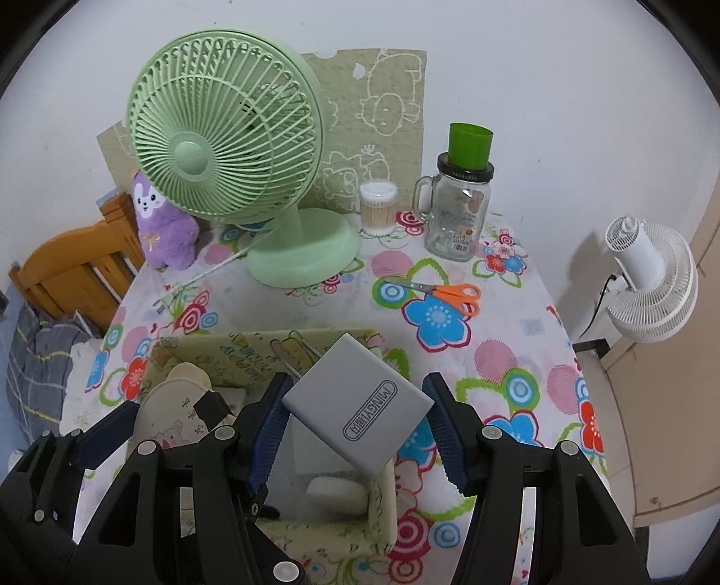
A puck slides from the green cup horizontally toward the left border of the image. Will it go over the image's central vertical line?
yes
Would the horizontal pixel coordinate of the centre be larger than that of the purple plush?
yes
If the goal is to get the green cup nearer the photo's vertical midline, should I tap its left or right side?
right
